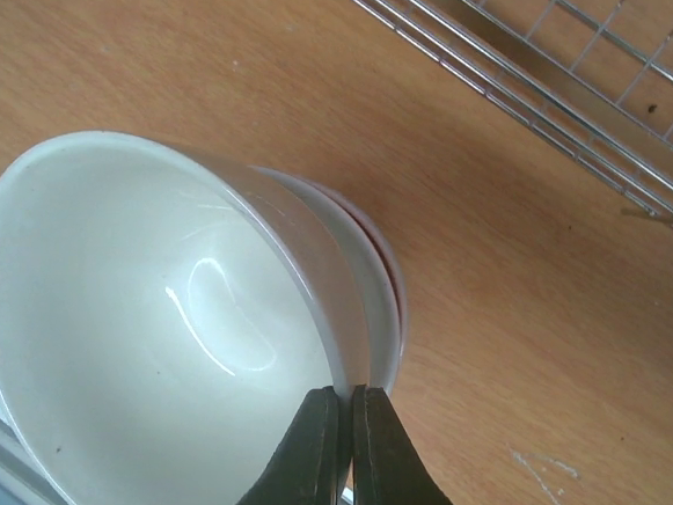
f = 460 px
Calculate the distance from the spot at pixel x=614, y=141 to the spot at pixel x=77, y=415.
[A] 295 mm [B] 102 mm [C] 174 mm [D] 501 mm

A

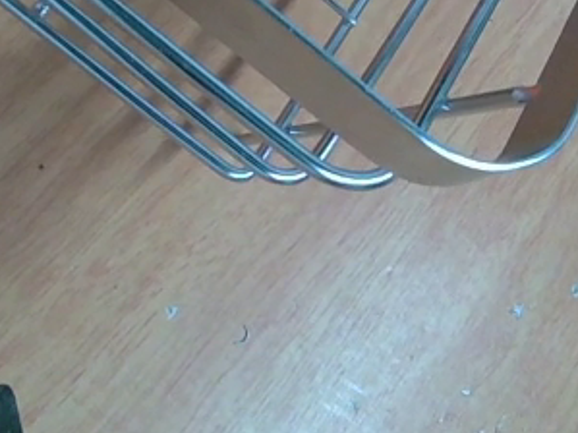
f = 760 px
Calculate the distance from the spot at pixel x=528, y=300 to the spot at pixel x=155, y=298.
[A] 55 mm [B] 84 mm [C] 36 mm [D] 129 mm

D

